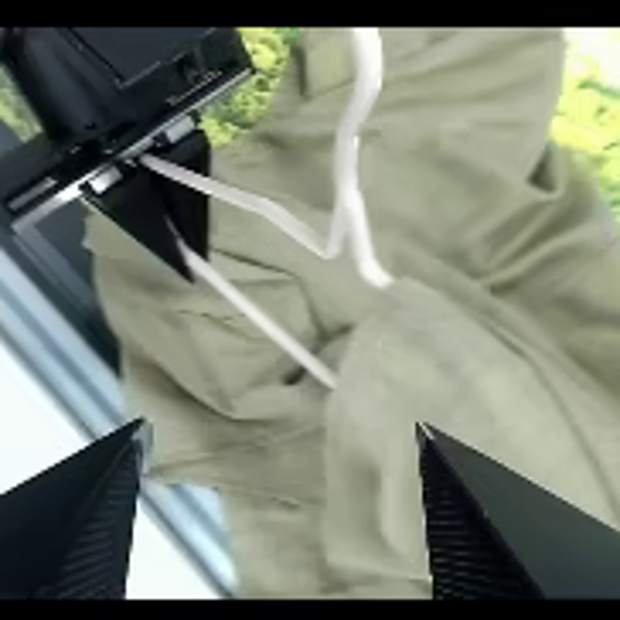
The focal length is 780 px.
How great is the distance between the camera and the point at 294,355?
0.492 m

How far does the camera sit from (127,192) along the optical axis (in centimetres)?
38.1

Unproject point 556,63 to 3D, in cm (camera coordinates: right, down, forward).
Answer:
(14.9, -15.0, 49.2)

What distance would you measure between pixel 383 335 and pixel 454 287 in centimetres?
5.2

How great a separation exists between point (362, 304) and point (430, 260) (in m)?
0.049

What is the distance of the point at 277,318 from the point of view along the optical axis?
1.650 feet

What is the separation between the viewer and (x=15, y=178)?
0.359 m

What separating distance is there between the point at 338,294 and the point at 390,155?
93 mm

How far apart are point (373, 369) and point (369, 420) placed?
31 millimetres

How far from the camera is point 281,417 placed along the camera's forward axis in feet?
1.618

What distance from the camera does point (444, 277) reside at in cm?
48.0

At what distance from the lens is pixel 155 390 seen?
513mm

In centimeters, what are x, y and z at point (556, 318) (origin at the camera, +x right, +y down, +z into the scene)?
(14.7, 0.5, 47.2)

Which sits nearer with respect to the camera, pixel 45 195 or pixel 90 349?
pixel 45 195

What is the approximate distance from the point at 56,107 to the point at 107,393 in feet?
0.785

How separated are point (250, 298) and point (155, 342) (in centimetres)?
7.1

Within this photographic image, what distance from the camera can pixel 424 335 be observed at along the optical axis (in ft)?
1.541

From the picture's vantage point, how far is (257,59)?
0.541m

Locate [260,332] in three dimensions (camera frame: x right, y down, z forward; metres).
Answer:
(-0.032, 0.014, 0.504)

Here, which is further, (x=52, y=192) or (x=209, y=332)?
(x=209, y=332)
